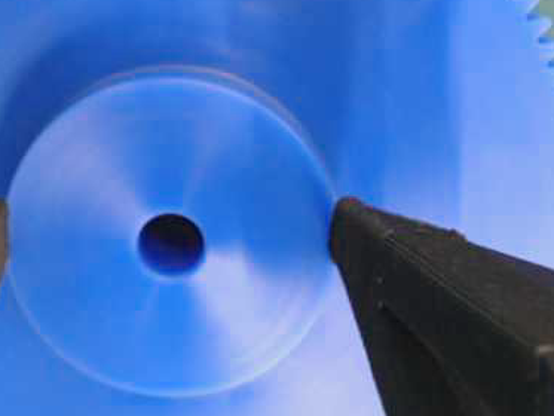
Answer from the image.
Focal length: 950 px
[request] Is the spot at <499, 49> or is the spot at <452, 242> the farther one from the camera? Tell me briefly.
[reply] the spot at <499, 49>
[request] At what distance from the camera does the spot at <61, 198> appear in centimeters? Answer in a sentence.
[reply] The spot at <61, 198> sits about 17.6 cm away.
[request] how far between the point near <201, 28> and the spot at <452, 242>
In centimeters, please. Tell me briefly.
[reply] Roughly 7.0 cm in a straight line.
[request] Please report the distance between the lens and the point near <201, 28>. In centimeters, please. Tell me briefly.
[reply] 17.8 cm, roughly.
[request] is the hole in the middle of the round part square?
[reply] no, the hole in the middle is round.
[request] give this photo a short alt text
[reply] gripper around a round blue part
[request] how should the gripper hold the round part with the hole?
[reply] close the fingers gently on opposite sides of its outer edge, keeping it centered between them.
